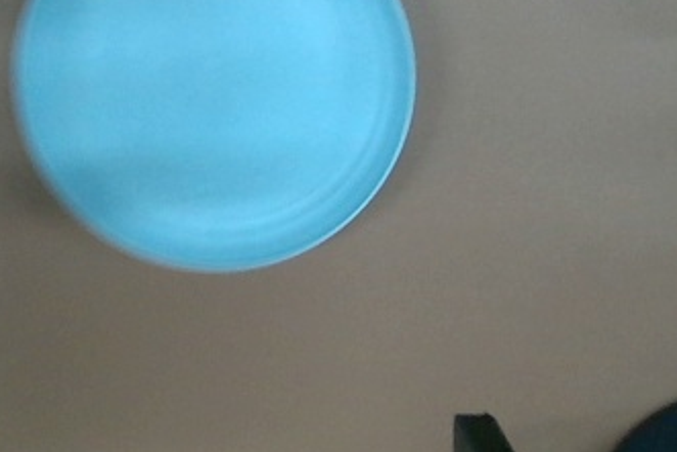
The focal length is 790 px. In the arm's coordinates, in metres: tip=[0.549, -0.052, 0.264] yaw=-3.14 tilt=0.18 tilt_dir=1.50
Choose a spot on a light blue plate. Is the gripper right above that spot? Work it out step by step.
Light blue plate: pixel (213, 62)
Spot straight below the gripper: (255, 104)
Gap right in the picture ≈ -0.021 m
Gap up in the picture ≈ 0.023 m
Picture right, in the arm's axes = (cos(yaw), sin(yaw)) = (cos(-3.14), sin(-3.14)) = (-1.000, -0.002)
Picture up, in the arm's axes = (-sin(yaw), cos(yaw)) = (0.002, -1.000)
Move = gap right * picture right + gap up * picture up = -0.021 * (-1.000, -0.002) + 0.023 * (0.002, -1.000) = (0.021, -0.023) m
Goal = tip + move = (0.549, -0.052) + (0.021, -0.023) = (0.570, -0.075) m
Length of the move = sqrt(0.021^2 + (-0.023)^2) = 0.031 m
Lined up (within 0.02 m)? 0.031 >= 0.02, so no
